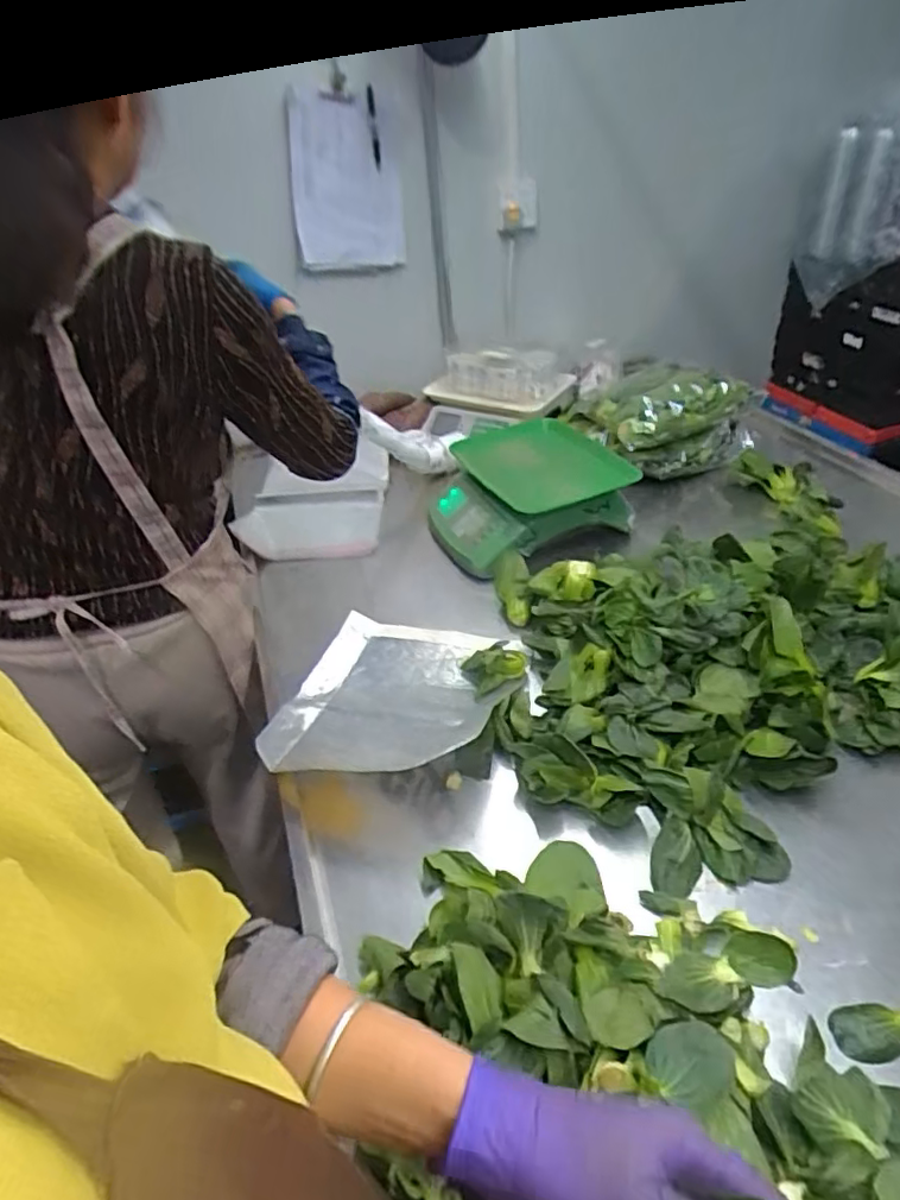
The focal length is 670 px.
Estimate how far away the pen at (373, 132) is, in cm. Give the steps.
Opposite edges: (368, 84), (378, 170)
True size across the view ≈ 14.6 cm
Apparent size = √((378 - 368)² + (170 - 84)²) = 87 px
Depth = focal length · true size / apparent size = 670 · 14.6 / 87 = 112.4 cm
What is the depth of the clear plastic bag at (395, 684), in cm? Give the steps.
Opposite edges: (291, 697), (506, 694)
True size across the view ≈ 26.1 cm
Apparent size = √((506 - 291)² + (697 - 694)²) = 215 px
Depth = focal length · true size / apparent size = 670 · 26.1 / 215 = 81.3 cm
